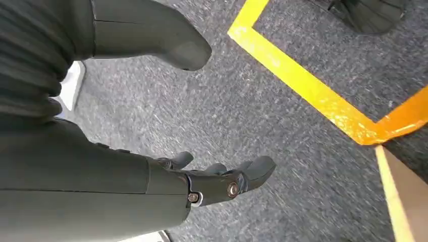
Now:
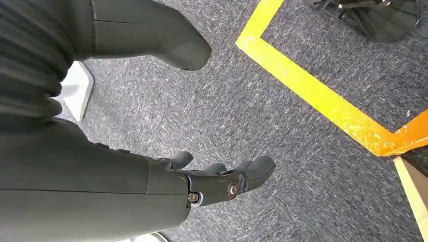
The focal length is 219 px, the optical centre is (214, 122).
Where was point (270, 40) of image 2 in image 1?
[261, 30]
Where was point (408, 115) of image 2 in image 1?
[390, 105]
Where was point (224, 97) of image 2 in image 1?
[216, 86]
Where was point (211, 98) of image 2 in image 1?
[203, 87]
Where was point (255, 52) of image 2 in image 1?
[247, 42]
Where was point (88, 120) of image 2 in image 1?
[80, 109]
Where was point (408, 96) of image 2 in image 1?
[390, 87]
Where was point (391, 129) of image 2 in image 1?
[374, 119]
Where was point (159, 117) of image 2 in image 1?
[152, 106]
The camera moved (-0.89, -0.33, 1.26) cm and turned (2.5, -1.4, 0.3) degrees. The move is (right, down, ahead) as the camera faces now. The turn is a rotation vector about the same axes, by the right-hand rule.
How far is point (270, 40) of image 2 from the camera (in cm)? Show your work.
Match in image 1: (261, 30)
Lens distortion: small
Without the rotation = (261, 30) rotated by (-2.5, 1.4, -0.3) degrees = (265, 40)
Shift in x = 265 − 270 = -5 px, too small to triangulate
Depth ≈ 61.0 cm
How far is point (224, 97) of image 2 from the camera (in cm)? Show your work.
Match in image 1: (216, 86)
Lens distortion: small
Without the rotation = (216, 86) rotated by (-2.5, 1.4, -0.3) degrees = (221, 96)
Shift in x = 221 − 224 = -3 px, too small to triangulate
Depth ≈ 71.4 cm
